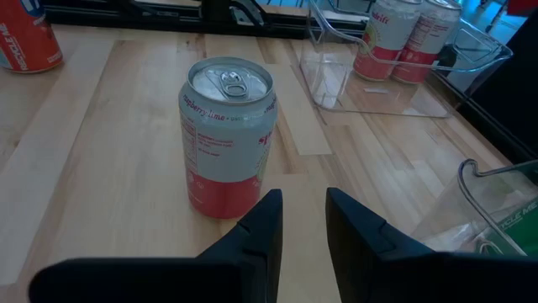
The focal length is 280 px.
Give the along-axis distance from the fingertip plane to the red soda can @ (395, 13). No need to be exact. 32 centimetres along the approach axis.
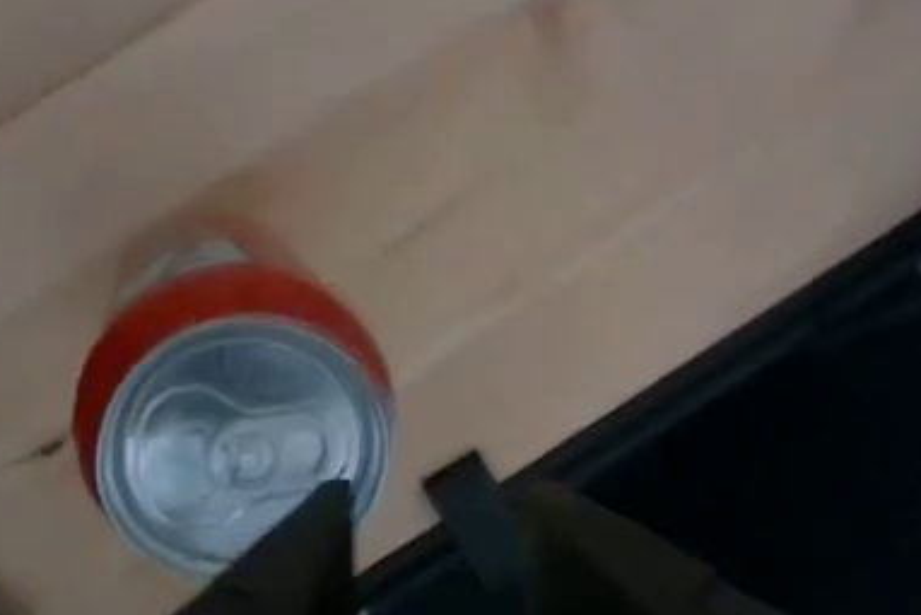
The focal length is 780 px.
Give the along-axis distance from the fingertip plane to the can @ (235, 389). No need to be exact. 4 centimetres along the approach axis.
